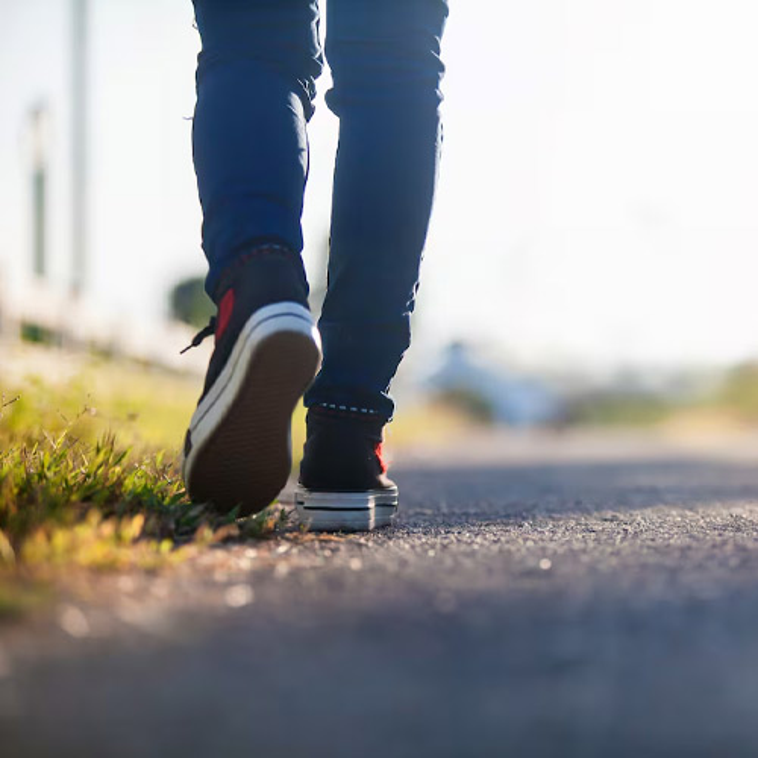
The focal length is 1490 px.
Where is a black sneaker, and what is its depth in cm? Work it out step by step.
Pixel: (252, 384)
Edges: (228, 508), (279, 250)
Span in pixels = √((279 − 228)² + (508 − 250)²) = 263 px
Physical span ≈ 21.0 cm
Distance = focal length × physical span / span in pixels = 1490 × 21.0 / 263 = 119.0 cm
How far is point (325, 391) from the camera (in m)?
1.344
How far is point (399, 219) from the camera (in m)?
1.352
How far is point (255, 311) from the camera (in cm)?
118.3
